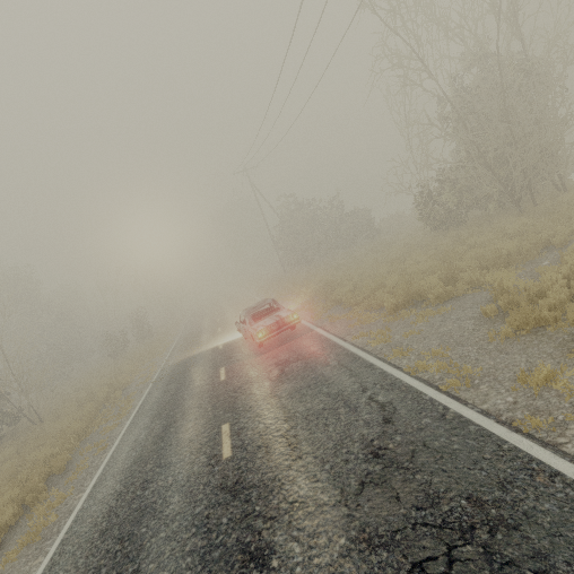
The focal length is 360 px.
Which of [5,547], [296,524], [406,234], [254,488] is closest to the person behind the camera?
[296,524]

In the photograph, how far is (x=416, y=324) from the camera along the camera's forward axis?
9.55 m

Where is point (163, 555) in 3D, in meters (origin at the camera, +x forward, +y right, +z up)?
(4.60, -1.70, -3.68)

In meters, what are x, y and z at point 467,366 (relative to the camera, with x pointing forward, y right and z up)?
(6.41, 3.11, -1.41)

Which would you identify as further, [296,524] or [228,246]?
[228,246]

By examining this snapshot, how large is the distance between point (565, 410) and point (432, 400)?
1642 mm

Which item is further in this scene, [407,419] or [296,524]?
[407,419]

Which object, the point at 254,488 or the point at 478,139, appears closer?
the point at 254,488

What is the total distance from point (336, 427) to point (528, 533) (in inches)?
123

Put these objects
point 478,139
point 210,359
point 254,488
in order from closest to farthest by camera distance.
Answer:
point 254,488 < point 210,359 < point 478,139

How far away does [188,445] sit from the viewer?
7658 mm

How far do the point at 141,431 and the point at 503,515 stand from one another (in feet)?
31.1

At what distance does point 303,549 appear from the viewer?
381 centimetres

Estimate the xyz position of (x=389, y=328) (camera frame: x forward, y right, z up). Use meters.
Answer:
(9.95, 2.74, -1.16)

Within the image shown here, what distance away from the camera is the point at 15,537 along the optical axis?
7.51m

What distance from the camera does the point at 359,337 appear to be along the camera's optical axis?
10497 mm

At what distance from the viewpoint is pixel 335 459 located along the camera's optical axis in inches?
203

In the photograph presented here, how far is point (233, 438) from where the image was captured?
277 inches

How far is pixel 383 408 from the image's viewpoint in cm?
603

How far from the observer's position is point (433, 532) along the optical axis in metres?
3.47

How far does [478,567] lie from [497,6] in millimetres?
18809

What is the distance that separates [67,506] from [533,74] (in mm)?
22006

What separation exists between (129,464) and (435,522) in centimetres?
723
